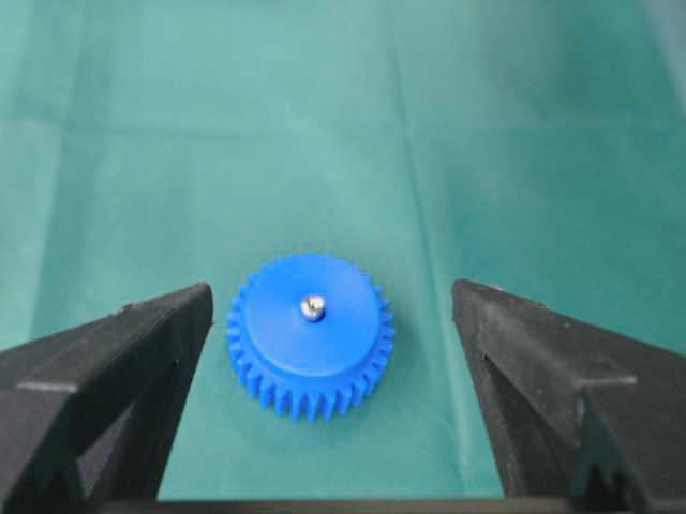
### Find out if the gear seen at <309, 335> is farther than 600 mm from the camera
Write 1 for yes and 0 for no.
0

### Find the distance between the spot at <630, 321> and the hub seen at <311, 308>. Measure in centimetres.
20.7 cm.

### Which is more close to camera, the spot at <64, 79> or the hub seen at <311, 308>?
The hub seen at <311, 308>.

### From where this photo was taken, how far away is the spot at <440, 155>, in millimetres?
489 mm.

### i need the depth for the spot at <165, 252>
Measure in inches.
16.9 in.

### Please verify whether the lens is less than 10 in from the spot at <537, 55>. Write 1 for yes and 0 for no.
0

